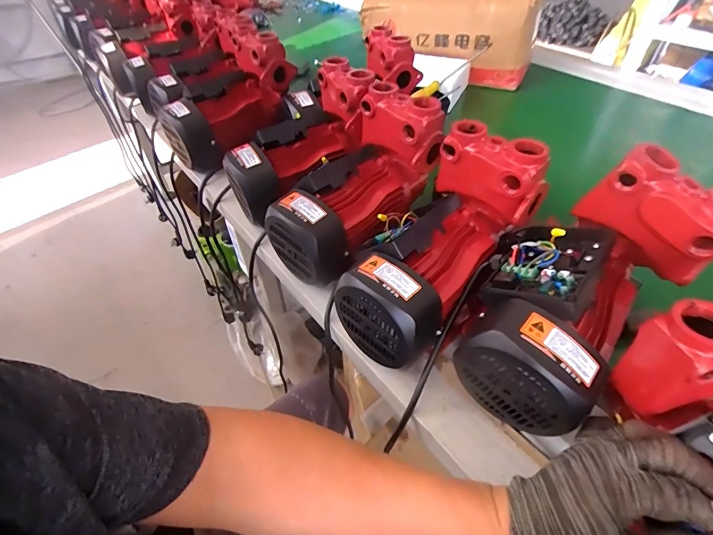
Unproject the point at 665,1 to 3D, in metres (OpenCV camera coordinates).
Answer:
(1.585, -1.363, 1.943)

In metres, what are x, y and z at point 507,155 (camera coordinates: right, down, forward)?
(0.162, -0.120, 0.405)

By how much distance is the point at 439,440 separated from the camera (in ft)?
1.30

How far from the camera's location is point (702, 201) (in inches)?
13.42

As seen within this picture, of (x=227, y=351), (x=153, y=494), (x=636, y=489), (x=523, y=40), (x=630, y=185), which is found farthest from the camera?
(x=227, y=351)

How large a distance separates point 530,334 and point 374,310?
0.15 meters

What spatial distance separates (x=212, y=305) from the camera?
1346mm

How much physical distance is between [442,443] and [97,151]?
204.8cm

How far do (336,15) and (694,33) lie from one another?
1.92 metres

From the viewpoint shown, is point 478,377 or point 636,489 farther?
point 478,377

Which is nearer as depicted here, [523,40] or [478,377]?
[478,377]

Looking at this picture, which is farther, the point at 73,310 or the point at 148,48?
the point at 73,310

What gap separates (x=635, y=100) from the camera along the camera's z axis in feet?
7.25

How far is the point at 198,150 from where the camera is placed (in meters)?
0.75

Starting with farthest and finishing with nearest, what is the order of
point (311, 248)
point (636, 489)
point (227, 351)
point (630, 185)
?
point (227, 351)
point (311, 248)
point (630, 185)
point (636, 489)

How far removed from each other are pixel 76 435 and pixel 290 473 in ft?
0.51

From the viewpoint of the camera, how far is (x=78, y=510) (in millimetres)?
225

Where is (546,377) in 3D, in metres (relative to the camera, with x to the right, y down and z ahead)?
(0.157, 0.091, 0.313)

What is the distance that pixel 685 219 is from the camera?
341 mm

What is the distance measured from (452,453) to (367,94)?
0.45 meters

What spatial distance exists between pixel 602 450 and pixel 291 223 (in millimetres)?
379

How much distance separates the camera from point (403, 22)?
88.3 centimetres

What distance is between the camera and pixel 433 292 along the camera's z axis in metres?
0.39
